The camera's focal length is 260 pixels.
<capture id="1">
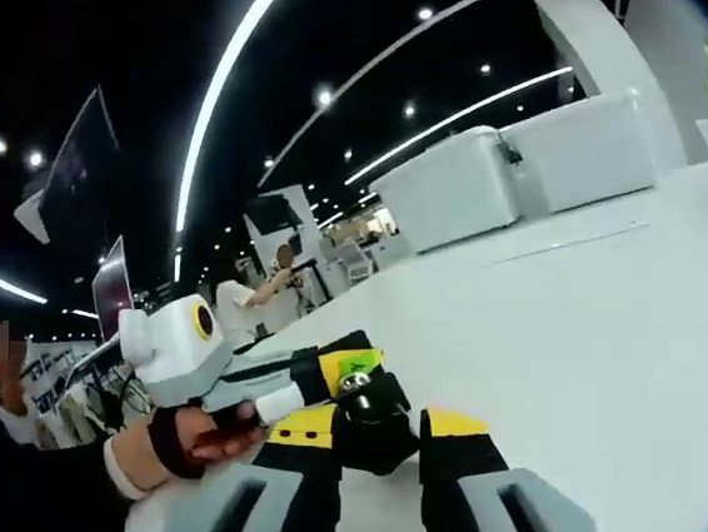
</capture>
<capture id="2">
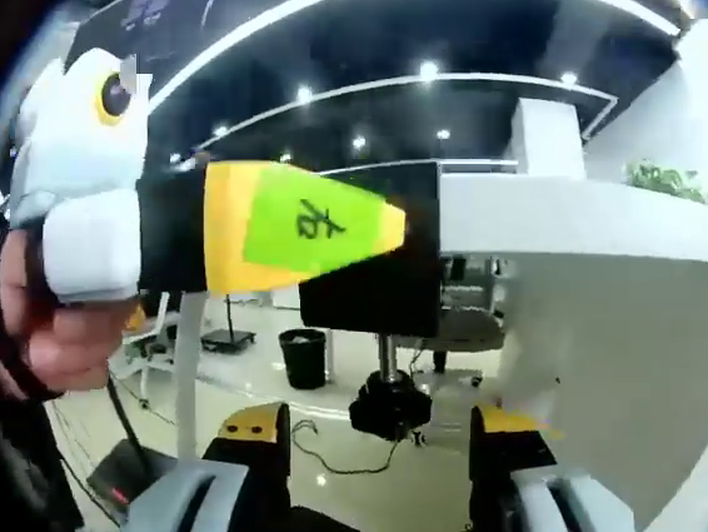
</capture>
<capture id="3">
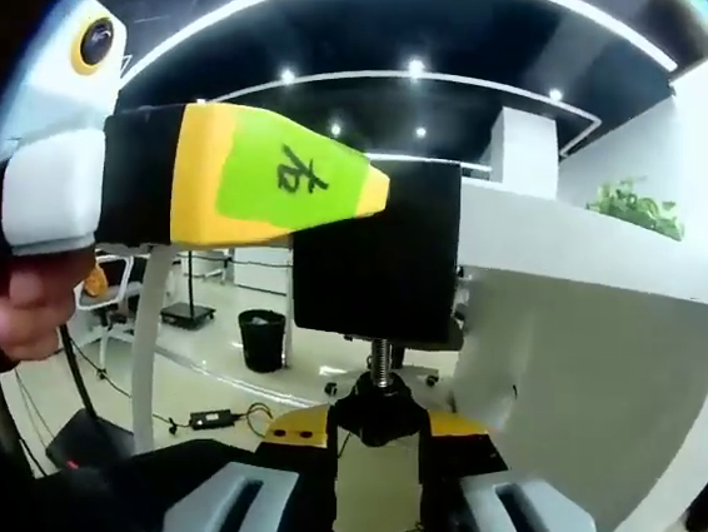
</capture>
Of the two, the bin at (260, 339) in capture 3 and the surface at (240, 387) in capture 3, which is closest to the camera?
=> The surface at (240, 387) in capture 3.
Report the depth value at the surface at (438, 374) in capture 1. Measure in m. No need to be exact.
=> 0.17 metres.
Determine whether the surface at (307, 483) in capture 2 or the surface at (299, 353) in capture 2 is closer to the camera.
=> The surface at (307, 483) in capture 2.
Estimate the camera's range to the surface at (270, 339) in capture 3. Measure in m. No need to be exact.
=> 1.31 metres.
